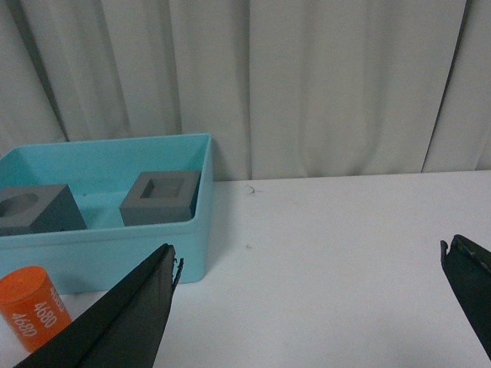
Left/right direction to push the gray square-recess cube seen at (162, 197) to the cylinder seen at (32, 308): left.
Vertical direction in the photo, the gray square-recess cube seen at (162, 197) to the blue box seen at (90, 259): down.
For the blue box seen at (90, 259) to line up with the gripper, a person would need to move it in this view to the right.
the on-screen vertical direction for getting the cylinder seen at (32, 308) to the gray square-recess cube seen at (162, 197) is up
